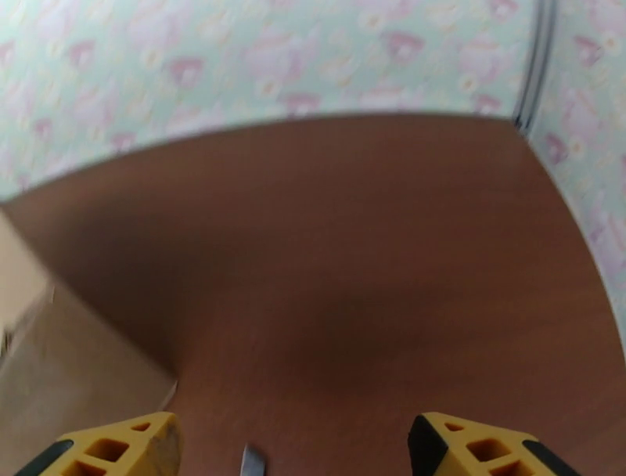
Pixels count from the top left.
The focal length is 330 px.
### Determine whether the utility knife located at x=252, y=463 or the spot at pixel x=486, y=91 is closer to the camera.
It's the utility knife located at x=252, y=463.

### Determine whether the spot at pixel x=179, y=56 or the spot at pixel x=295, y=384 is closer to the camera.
It's the spot at pixel x=295, y=384.

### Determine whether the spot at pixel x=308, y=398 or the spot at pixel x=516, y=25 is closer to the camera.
It's the spot at pixel x=308, y=398.

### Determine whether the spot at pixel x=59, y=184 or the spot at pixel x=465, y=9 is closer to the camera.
It's the spot at pixel x=465, y=9.

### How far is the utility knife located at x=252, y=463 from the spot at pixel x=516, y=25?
~646 millimeters

